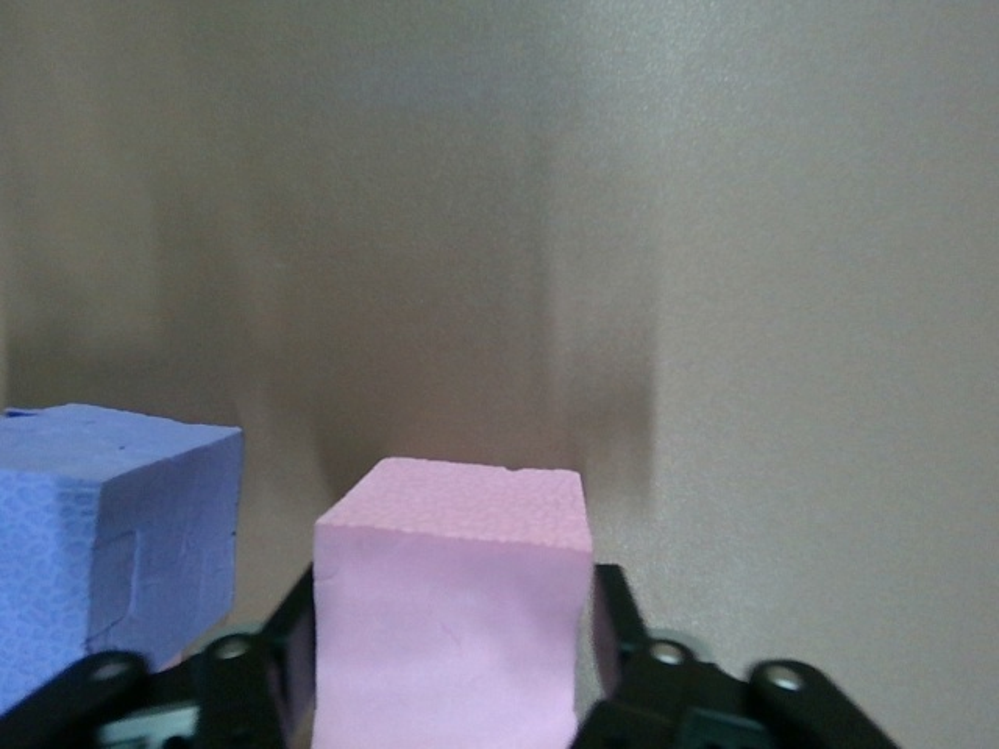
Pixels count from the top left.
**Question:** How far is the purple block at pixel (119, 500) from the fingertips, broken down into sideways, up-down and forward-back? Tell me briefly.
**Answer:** The purple block at pixel (119, 500) is 7.5cm to the left, 3.9cm up and 2.8cm back.

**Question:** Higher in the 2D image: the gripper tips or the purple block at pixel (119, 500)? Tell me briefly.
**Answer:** In the 2D image, the purple block at pixel (119, 500) appears higher than the gripper tips.

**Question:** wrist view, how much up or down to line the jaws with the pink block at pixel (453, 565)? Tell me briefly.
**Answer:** Target offset 2.8cm up.

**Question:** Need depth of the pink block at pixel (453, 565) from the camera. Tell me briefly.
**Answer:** It's 12.2cm away.

